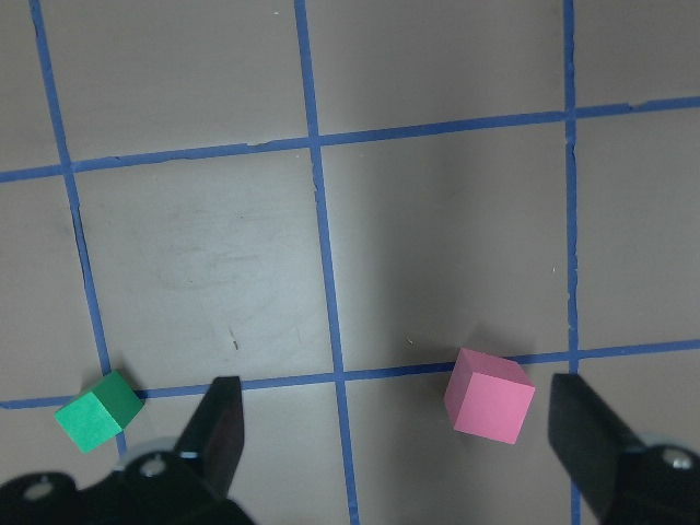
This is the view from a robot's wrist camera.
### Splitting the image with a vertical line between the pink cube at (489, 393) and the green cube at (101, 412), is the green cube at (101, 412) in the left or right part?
left

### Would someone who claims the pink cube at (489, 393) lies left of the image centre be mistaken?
yes

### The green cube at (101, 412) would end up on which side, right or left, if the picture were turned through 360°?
left

